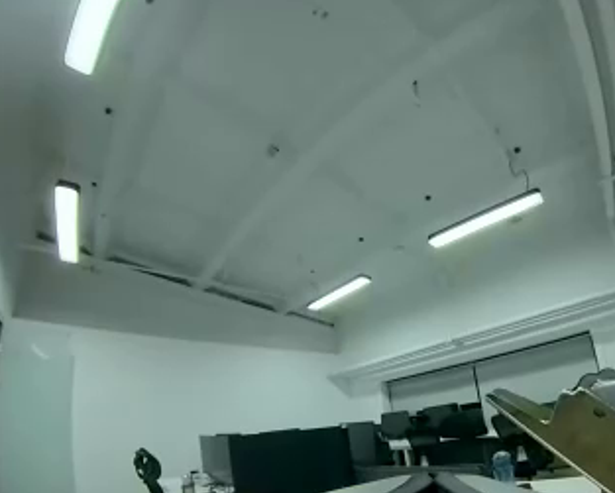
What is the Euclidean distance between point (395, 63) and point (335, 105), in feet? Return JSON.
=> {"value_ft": 1.9}
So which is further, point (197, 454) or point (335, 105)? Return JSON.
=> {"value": "point (197, 454)"}
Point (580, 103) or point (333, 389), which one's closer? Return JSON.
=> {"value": "point (580, 103)"}
